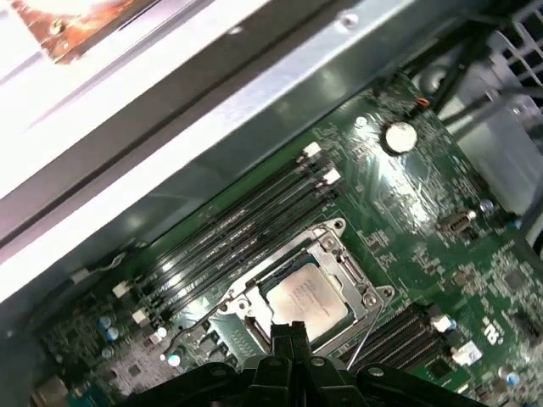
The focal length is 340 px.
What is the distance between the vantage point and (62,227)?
0.075 m

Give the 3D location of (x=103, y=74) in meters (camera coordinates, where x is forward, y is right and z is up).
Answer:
(0.246, -0.122, 0.098)

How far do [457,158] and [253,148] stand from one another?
14.3cm

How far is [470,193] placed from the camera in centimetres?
22.3

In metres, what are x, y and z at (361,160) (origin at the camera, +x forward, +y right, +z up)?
(0.224, 0.061, 0.031)

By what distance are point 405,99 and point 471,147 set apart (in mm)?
63

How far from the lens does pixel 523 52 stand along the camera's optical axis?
213 mm

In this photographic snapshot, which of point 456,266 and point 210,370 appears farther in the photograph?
point 456,266

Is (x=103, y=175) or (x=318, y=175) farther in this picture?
(x=318, y=175)

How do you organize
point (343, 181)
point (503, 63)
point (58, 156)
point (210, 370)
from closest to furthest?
point (58, 156), point (210, 370), point (343, 181), point (503, 63)

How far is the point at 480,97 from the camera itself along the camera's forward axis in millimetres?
238

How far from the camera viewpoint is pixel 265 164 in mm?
222

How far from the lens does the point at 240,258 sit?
0.222 meters

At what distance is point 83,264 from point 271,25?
15.8cm

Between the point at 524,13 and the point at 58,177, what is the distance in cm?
25.5

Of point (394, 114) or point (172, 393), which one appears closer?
point (172, 393)

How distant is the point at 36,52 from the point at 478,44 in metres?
0.312

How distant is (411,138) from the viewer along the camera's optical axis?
218 mm

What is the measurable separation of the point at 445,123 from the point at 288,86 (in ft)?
0.674

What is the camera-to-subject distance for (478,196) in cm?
22.4

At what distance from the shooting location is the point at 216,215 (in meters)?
0.222

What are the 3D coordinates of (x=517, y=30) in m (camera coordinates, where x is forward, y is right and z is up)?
(0.206, 0.153, 0.110)

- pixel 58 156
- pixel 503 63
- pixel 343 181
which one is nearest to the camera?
pixel 58 156
